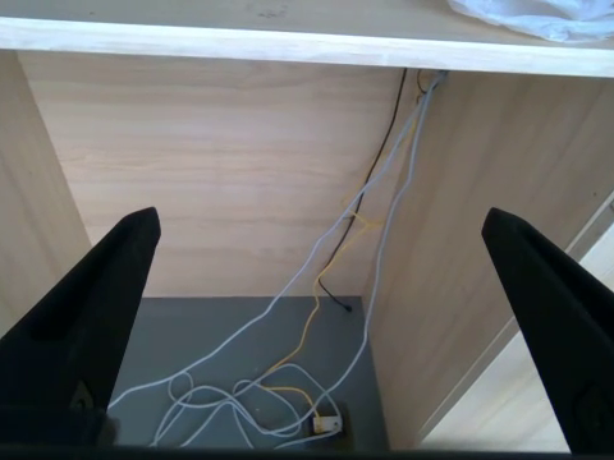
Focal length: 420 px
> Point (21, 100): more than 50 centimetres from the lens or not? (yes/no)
Yes.
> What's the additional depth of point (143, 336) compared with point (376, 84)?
Roughly 31.4 centimetres.
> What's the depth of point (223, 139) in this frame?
Roughly 87.3 centimetres.
